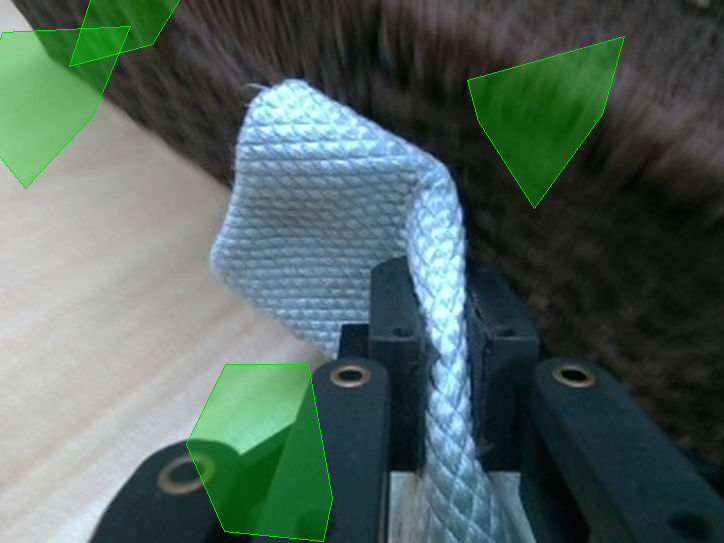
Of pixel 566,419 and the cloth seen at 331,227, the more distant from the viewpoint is the cloth seen at 331,227.
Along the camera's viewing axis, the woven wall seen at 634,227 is 0.09 meters out.
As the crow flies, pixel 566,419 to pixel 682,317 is 0.06 meters.
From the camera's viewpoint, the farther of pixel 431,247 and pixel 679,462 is pixel 431,247.
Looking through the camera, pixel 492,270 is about 0.10 meters away.
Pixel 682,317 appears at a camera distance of 0.10 meters.
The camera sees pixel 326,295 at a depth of 0.12 meters.
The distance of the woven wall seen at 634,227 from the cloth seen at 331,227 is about 0.06 meters.
